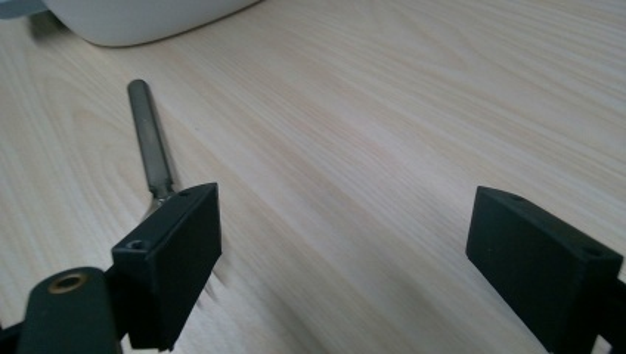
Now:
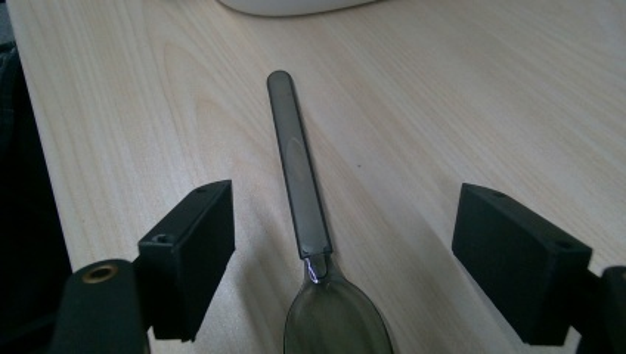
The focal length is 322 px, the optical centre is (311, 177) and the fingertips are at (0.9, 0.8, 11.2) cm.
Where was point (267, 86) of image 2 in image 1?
[128, 91]
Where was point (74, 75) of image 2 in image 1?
out of view
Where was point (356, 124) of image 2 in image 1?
[195, 104]
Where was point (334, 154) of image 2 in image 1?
[178, 125]
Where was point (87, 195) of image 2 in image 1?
out of view
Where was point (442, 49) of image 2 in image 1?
[256, 45]
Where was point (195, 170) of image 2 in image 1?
[74, 158]
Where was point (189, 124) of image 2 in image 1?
[68, 128]
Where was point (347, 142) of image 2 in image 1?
[188, 116]
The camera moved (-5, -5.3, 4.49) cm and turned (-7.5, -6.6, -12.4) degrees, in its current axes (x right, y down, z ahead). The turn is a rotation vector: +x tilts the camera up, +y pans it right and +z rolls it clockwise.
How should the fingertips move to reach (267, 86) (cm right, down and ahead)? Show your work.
In image 1: (128, 91)
Lens distortion: small
Without the rotation = (128, 91) rotated by (7.5, 6.6, 12.4) degrees = (193, 16)
Parallax in x = 193 - 267 = -74 px
Pixels from centre = 193 - 311 = -118 px
Depth = (focal length * move right - pixels from centre * move ahead) / parallax = (322 * (-5) - (-118) * 4.49) / (-74) = (-1610 - (-529.82)) / (-74) = -1080.18 / (-74) = 14.6 cm
Right of the camera = (x - centre x) * depth / focal length = (267 - 311) * 14.6 / 322 = -2.0 cm
Down from the camera = (y - centre y) * depth / focal length = (86 - 177) * 14.6 / 322 = -4.1 cm
From the fingertips = (right, down, depth) - fingertips = (-2.0, -4.1, 14.6) - (0.9, 0.8, 11.2) = (-2.9, -4.9, 3.4) cm
Is that point where the fingertips would close? no
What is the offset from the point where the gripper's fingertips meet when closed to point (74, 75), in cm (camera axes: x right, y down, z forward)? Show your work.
In image 1: out of view, so can't triangulate
Depth by eye: about 15.3 cm
Right of the camera = (x - centre x) * depth / focal length = (74 - 311) * 15.3 / 322 = -11.3 cm
Down from the camera = (y - centre y) * depth / focal length = (75 - 177) * 15.3 / 322 = -4.8 cm
From the fingertips = (right, down, depth) - fingertips = (-11.3, -4.8, 15.3) - (0.9, 0.8, 11.2) = (-12.2, -5.6, 4.1) cm
Is that point where the fingertips would close? no
